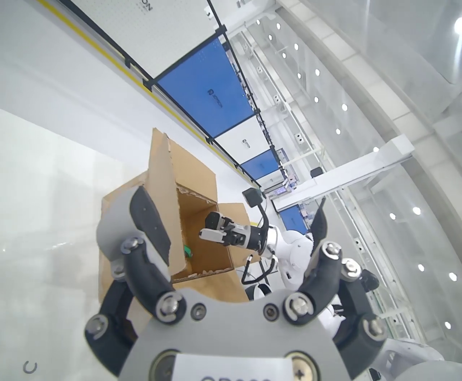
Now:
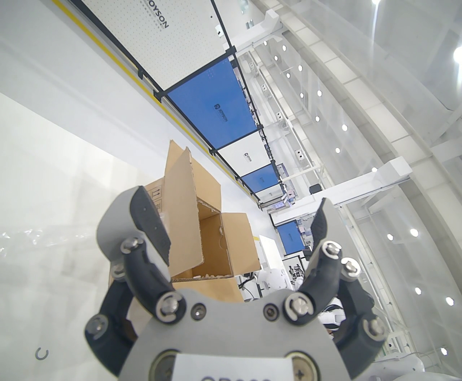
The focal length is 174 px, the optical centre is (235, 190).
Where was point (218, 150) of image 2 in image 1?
[216, 139]
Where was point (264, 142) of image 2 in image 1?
[262, 127]
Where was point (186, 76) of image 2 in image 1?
[175, 62]
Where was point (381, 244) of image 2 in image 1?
[383, 223]
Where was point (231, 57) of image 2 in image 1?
[223, 38]
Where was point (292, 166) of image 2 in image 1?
[292, 150]
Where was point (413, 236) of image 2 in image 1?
[416, 215]
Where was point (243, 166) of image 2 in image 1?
[241, 153]
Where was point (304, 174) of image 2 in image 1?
[304, 158]
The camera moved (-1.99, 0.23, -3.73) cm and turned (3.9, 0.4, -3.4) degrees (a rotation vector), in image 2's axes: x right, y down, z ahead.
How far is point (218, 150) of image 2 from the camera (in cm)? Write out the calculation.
Match in image 1: (216, 139)
Lens distortion: small
Corrected for the turn = (216, 139) rotated by (-3.9, -0.4, 3.4) degrees = (218, 151)
Shift in y = 151 - 150 = 1 px, too small to triangulate
Depth by eye ~ 361.3 cm
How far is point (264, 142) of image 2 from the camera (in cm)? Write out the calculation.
Match in image 1: (262, 127)
Lens distortion: small
Corrected for the turn = (262, 127) rotated by (-3.9, -0.4, 3.4) degrees = (263, 142)
Shift in x = 263 - 264 = -1 px, too small to triangulate
Depth by eye ~ 364.0 cm
